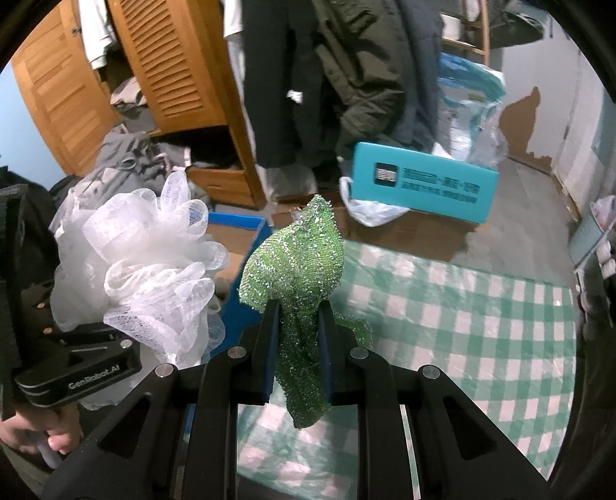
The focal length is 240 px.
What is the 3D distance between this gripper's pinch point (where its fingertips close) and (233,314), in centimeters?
16.4

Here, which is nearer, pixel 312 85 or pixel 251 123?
pixel 312 85

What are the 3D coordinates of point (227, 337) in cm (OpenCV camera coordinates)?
(-8.4, 10.5, 26.0)

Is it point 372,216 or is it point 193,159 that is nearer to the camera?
point 372,216

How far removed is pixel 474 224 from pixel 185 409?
2.099ft

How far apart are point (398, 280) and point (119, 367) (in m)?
0.36

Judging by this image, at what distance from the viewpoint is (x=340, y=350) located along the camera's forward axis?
0.08 meters

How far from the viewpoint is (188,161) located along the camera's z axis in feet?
3.10

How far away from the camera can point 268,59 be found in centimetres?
41.8

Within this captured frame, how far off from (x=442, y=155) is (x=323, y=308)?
50.1cm

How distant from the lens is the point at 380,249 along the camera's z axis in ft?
1.22

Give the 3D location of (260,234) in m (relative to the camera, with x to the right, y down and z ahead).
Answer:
(-0.049, -0.019, 0.309)

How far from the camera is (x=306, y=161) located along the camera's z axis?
0.60m

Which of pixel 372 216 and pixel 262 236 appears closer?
pixel 262 236

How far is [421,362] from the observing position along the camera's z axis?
0.28 meters

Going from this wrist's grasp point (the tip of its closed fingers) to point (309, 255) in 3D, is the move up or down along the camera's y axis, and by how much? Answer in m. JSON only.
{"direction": "up", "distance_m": 0.033}

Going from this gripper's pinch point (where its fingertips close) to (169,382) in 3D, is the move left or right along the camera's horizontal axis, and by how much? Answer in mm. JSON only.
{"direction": "left", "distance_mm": 42}

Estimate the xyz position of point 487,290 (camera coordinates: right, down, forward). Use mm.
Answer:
(315, 69, 300)

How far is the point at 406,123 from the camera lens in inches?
16.85

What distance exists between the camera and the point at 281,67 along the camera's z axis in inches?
17.17

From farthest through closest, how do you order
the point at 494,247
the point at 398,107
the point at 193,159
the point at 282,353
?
the point at 193,159 → the point at 494,247 → the point at 398,107 → the point at 282,353

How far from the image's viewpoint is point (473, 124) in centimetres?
35.9

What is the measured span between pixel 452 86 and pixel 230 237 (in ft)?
1.85

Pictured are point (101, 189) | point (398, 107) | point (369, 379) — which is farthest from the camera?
point (101, 189)

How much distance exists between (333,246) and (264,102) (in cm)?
53.0

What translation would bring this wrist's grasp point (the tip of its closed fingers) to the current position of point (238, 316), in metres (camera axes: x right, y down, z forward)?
(-0.076, 0.048, 0.152)

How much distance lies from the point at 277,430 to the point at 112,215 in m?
0.30
